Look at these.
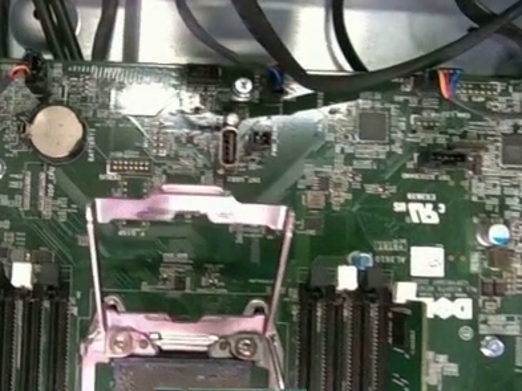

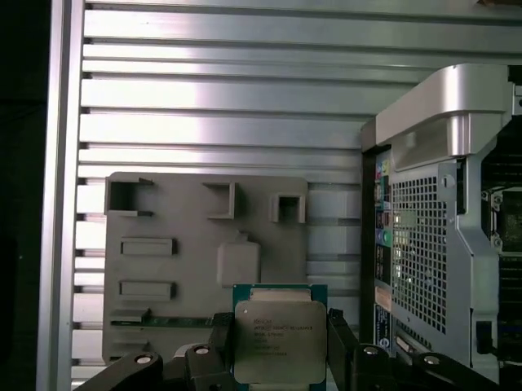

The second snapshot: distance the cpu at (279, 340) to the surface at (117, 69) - 347 mm
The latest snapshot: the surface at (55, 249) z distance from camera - 355 mm
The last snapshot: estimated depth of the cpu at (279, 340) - 149 mm
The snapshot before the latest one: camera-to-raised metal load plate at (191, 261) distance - 200 mm
